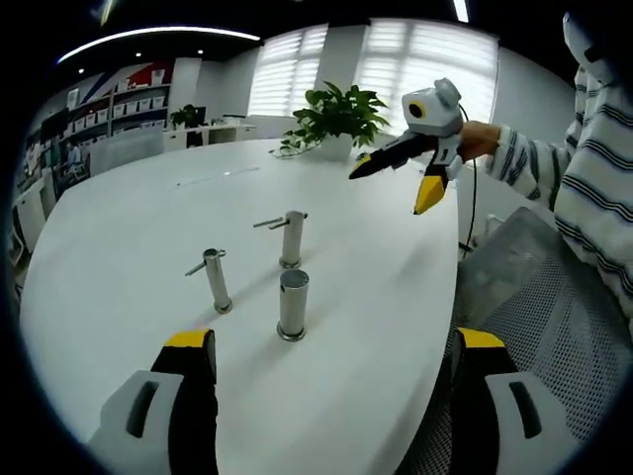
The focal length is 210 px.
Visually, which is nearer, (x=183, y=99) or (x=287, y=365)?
(x=287, y=365)

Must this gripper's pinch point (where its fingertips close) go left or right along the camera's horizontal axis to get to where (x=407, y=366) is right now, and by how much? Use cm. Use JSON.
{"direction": "right", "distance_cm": 6.6}

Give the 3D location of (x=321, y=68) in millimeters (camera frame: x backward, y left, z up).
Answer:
(-2287, 120, 2522)

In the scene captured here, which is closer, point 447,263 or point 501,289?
point 501,289

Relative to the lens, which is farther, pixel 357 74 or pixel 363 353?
pixel 357 74

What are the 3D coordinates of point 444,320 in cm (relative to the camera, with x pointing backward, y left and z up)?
(-20.8, -13.4, -9.2)

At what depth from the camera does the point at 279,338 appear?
0.163 m

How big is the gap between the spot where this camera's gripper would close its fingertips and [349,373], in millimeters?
58

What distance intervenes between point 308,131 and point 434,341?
2.767 feet

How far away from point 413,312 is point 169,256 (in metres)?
0.304

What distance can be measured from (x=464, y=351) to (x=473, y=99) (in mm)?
2663

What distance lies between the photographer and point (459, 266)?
325 mm

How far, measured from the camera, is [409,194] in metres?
0.633

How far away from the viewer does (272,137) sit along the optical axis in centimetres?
328.4

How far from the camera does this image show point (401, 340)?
0.180 metres

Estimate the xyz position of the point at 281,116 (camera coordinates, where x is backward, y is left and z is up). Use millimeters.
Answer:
(-3046, 830, 2138)

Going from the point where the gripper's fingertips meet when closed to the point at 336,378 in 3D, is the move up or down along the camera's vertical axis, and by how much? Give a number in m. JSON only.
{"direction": "down", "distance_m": 0.049}

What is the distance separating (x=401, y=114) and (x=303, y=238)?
2473 mm

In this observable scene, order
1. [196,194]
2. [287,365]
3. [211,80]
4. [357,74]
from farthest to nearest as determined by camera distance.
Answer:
[211,80], [357,74], [196,194], [287,365]

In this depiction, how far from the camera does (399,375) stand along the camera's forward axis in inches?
5.79

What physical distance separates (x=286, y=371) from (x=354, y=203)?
0.380 m

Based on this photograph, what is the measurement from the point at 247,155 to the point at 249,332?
2.431ft

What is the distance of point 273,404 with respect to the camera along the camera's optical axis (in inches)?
4.42

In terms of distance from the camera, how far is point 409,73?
5.783 ft

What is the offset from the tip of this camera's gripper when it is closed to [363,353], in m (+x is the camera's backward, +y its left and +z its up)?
(-0.048, -0.026, -0.039)

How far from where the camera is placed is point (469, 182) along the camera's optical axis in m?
1.902

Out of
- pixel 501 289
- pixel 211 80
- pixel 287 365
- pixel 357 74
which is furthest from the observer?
pixel 211 80
